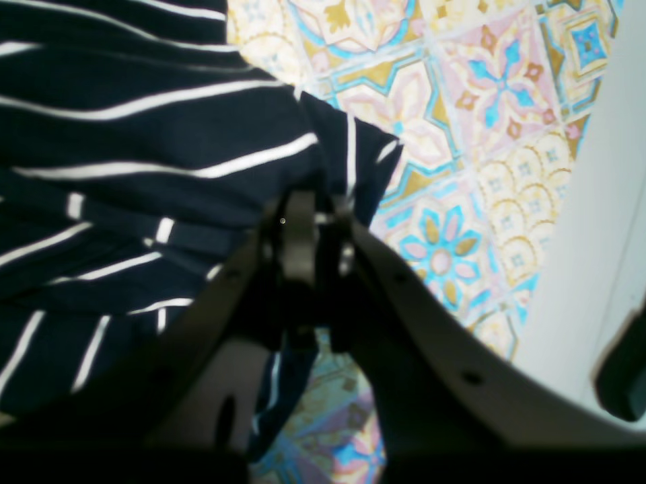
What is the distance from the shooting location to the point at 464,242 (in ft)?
0.82

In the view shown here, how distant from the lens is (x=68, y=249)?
15.2cm

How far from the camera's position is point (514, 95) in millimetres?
263

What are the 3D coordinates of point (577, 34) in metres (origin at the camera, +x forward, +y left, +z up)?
(0.284, -0.194, 0.158)

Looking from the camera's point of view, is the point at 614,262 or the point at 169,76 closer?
the point at 169,76

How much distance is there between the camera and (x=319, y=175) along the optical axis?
183 mm

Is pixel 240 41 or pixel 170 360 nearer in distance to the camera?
pixel 170 360

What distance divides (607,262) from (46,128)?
382 mm

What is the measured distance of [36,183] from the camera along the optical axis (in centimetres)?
14.6

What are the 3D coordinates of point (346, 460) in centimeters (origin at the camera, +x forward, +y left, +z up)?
(22.7, -1.4, -13.5)

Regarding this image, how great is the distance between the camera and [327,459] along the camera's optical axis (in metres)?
0.22

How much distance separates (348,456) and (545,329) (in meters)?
0.17

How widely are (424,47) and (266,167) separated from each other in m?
0.14

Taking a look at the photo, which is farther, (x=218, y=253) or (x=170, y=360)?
(x=218, y=253)

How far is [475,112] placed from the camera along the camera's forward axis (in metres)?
0.25

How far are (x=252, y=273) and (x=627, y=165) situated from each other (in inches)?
14.01

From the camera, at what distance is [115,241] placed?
0.16 metres

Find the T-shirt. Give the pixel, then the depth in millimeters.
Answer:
(85,134), 152 millimeters

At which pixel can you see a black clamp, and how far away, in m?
(642, 350), 0.292 m
